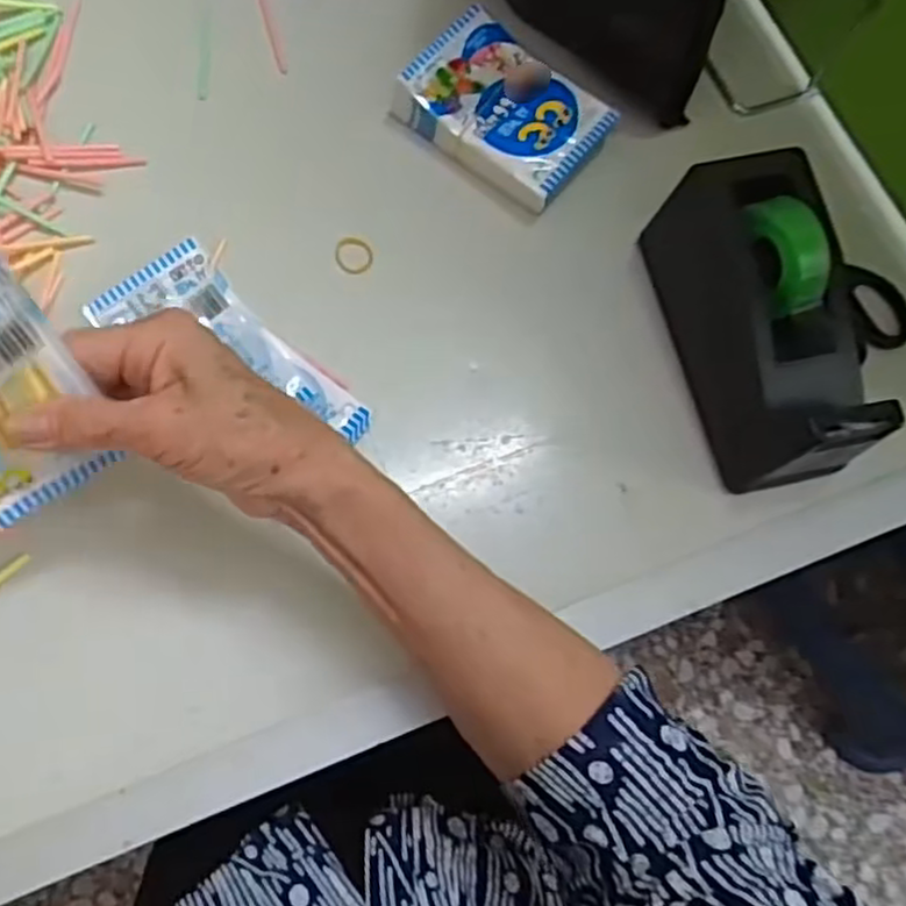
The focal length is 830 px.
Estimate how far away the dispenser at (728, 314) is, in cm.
39.9
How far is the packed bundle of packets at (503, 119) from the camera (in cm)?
45.6
